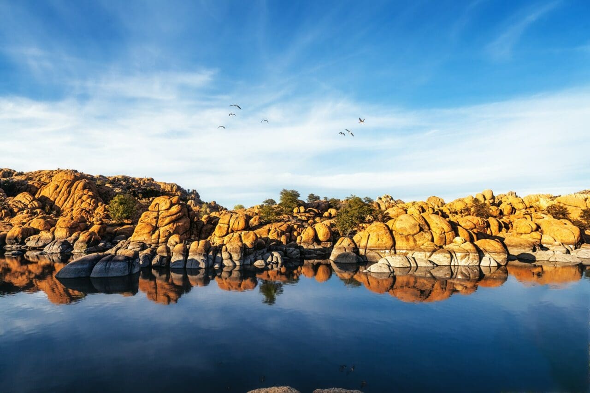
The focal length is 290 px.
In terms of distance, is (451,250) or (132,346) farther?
(451,250)

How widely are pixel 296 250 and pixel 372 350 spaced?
45256 mm

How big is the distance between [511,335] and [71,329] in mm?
34051

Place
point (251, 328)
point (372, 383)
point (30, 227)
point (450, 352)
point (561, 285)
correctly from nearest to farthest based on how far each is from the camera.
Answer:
point (372, 383), point (450, 352), point (251, 328), point (561, 285), point (30, 227)

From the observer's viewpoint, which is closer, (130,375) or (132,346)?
(130,375)

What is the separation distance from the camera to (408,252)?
182 ft

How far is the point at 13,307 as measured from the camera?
28.4 metres

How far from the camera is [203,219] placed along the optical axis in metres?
75.9

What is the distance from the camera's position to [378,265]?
4881 cm

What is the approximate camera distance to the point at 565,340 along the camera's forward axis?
68.8 feet

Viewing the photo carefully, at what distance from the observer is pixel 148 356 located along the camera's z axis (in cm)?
1836

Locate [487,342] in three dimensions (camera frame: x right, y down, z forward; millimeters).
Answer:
(13757, 10413, 20891)

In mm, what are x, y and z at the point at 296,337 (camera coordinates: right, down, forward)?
(119, 10464, 21609)

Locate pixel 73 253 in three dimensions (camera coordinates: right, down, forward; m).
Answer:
(-48.93, 12.63, 64.56)

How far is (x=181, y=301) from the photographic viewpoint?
3138 cm

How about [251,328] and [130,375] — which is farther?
[251,328]

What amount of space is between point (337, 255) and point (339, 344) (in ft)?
130

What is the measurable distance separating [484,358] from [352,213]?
195 ft

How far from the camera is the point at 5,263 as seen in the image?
5172 cm

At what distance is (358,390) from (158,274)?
134ft

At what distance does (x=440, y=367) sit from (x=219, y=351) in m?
13.7

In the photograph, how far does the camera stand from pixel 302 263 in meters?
57.7

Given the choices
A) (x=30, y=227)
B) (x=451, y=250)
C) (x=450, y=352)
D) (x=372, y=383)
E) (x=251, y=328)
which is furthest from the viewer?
(x=30, y=227)
